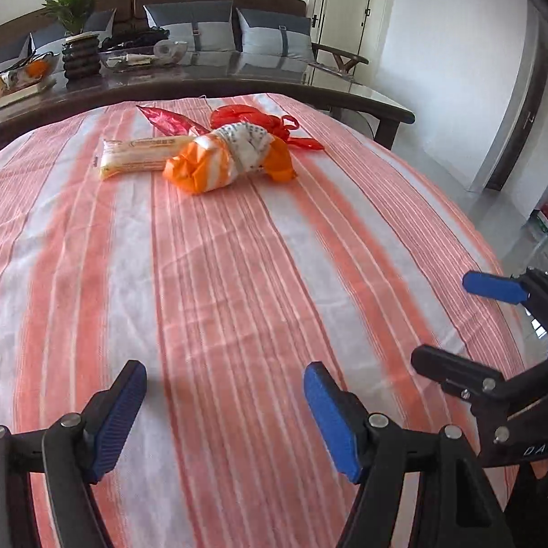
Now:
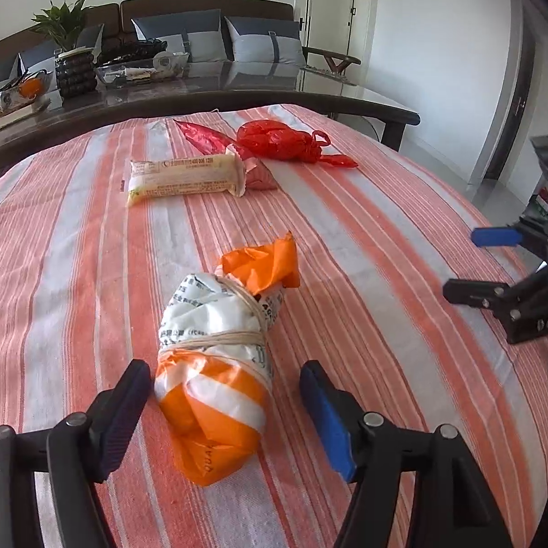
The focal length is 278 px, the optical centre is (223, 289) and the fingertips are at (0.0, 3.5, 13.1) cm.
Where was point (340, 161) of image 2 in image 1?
[308, 144]
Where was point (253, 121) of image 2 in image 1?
[228, 105]
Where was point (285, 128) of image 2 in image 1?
[255, 112]
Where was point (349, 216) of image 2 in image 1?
[305, 195]
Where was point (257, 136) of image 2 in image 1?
[226, 118]
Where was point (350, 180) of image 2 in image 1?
[315, 161]
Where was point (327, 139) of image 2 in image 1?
[296, 124]
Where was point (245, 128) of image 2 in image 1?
[218, 111]
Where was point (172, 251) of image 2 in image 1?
[130, 211]
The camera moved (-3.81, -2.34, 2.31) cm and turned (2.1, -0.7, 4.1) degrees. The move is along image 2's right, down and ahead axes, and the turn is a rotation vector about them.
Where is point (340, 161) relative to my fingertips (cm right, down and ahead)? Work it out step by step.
Match in image 1: (308, 144)
Lens distortion: too large to triangulate
Depth by eye ≈ 24.9 cm
Right of the camera ≈ 12.2 cm
Down from the camera ≈ -13.4 cm
From the fingertips = (right, down, depth) - fingertips = (12.2, -13.4, 24.9) - (0.0, 3.5, 13.1) = (12.2, -16.9, 11.8) cm
Between the fingers? no
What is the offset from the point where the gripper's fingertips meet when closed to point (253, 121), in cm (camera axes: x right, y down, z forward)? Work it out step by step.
Match in image 1: (228, 105)
Lens distortion: too large to triangulate
Depth by eye ≈ 25.1 cm
Right of the camera ≈ 3.2 cm
Down from the camera ≈ -17.5 cm
From the fingertips = (right, down, depth) - fingertips = (3.2, -17.5, 25.1) - (0.0, 3.5, 13.1) = (3.2, -21.0, 12.0) cm
Between the fingers? no
